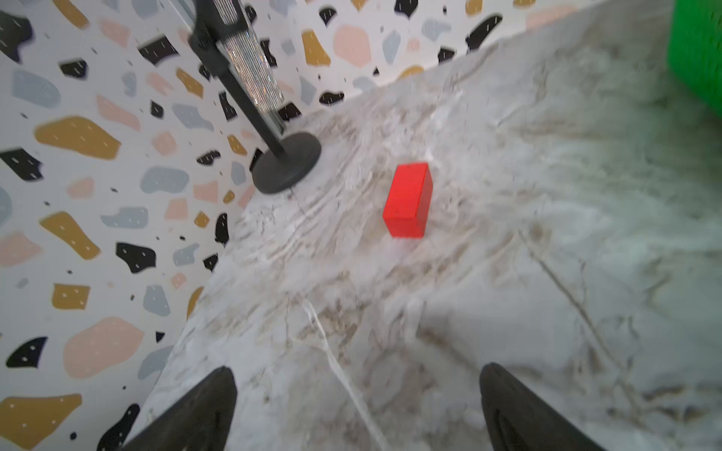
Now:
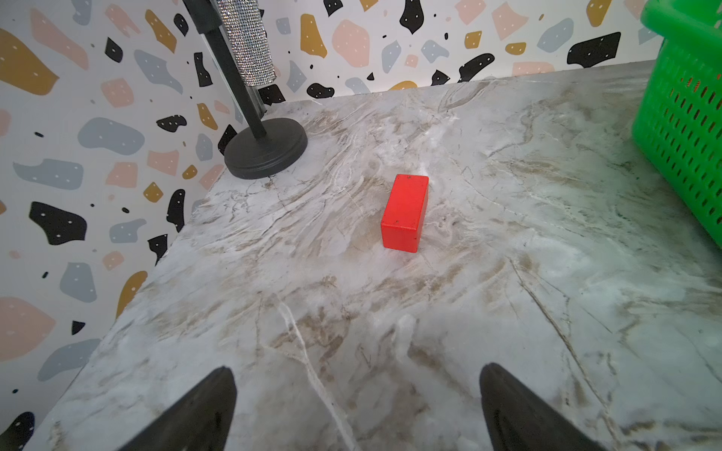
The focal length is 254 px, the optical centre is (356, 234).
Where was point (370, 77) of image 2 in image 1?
[375, 72]
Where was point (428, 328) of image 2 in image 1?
[435, 309]
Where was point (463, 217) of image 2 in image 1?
[469, 195]
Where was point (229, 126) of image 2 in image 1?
[257, 149]
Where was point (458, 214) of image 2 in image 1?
[464, 193]
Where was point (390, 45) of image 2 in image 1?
[389, 36]
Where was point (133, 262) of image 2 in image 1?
[194, 280]
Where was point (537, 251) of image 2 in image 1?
[549, 217]
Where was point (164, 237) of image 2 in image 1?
[215, 256]
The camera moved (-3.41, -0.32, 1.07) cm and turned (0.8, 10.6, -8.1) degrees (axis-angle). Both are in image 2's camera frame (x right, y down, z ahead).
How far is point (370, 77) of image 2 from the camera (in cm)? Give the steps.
In image 1: (375, 72)
Lens distortion: small, but non-square pixels can throw off triangulation
Estimated depth ≈ 40.1 cm
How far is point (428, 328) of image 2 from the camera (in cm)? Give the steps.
In image 1: (435, 309)
Lens distortion: small
Corrected for the turn = (435, 309) rotated by (-0.8, -10.6, 8.1) degrees = (375, 317)
Shift in x = 375 - 428 = -53 px
Pixels from centre = 375 - 356 = 19 px
Depth = (focal length × move right - pixels from centre × move ahead) / shift = (254 × (-3.41) - 19 × 1.07) / (-53) = (-866.14 - 20.33) / (-53) = -886.47 / (-53) = 16.7 cm
